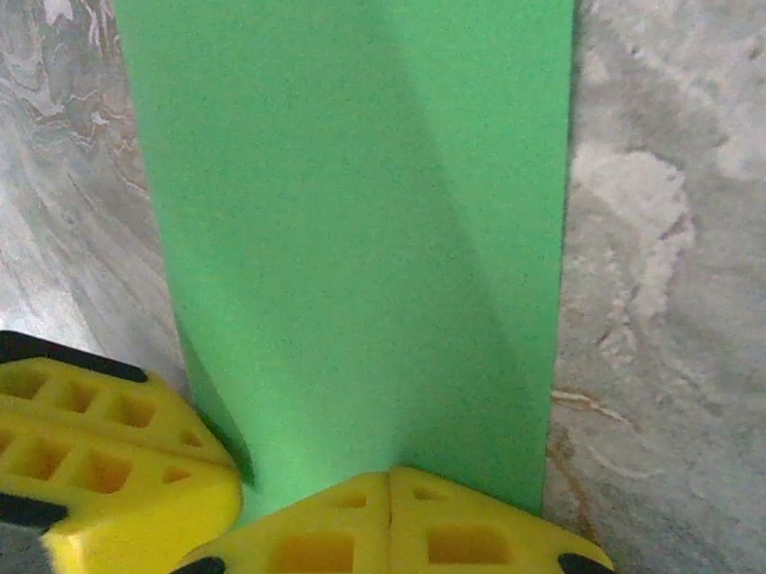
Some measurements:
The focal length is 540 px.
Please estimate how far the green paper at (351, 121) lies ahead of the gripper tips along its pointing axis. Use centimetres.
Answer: Approximately 1.4 cm.
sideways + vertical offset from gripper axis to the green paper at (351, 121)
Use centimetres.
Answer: Left by 0.6 cm; up by 6.1 cm.
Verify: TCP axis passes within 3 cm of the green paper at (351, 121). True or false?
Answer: False.
